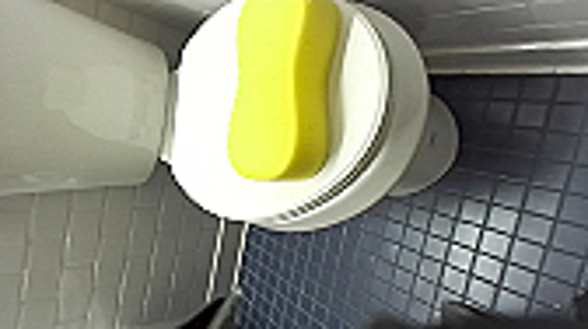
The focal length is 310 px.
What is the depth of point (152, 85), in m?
0.690
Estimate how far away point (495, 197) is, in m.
0.611
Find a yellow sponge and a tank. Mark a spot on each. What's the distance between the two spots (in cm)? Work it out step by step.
Yellow sponge: pixel (288, 26), depth ≈ 33.9 cm
Tank: pixel (85, 75), depth ≈ 59.3 cm
Difference across the image ≈ 39.4 cm
Depth difference = 59.3 - 33.9 = 25.4 cm
Straight-line distance = √(difference across the image² + depth difference²) = √(39.4² + 25.4²) = 46.9 cm
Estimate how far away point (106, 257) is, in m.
0.865
